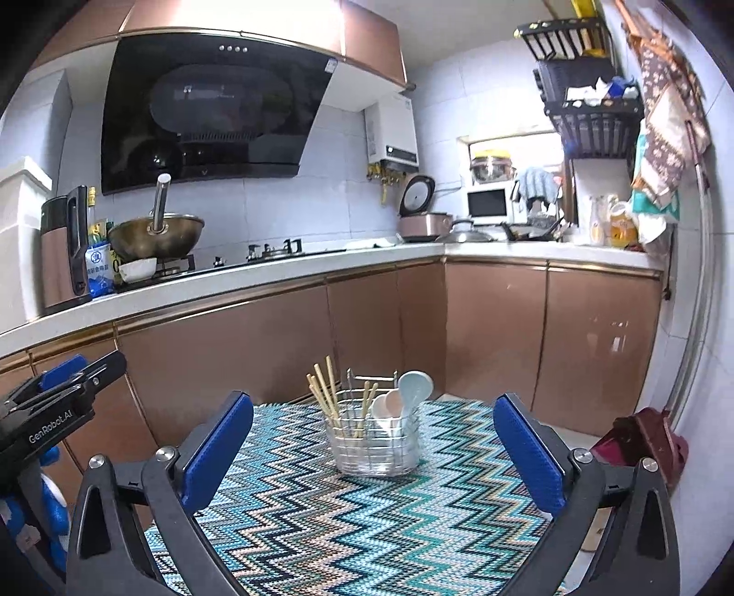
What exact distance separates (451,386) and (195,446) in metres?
1.343

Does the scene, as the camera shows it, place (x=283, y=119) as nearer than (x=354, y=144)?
Yes

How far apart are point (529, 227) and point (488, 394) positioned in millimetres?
887

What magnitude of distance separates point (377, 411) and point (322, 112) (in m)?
1.541

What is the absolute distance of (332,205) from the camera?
141.5 cm

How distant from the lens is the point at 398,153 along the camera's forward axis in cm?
149.2

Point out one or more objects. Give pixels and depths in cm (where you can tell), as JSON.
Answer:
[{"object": "wok", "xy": [155, 237], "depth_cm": 55.5}, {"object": "white counter", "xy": [256, 280], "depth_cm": 62.3}, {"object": "zigzag-patterned table", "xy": [321, 517], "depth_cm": 33.3}, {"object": "wire rack", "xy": [373, 442]}]

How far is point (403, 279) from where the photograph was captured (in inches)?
39.48

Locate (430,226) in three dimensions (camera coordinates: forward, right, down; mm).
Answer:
(1516, 316, -481)

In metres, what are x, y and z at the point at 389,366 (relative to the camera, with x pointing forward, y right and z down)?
(1.015, 0.056, 0.196)

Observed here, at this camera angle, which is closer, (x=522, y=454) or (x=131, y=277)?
(x=522, y=454)

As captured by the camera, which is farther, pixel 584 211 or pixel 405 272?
pixel 584 211

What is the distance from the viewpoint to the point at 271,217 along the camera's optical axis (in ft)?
3.905

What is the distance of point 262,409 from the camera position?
24.97 inches

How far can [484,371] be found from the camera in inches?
45.30

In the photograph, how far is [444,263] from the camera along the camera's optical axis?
1177 millimetres

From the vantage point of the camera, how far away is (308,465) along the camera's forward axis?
44.9cm

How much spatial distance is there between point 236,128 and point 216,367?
83.2 cm
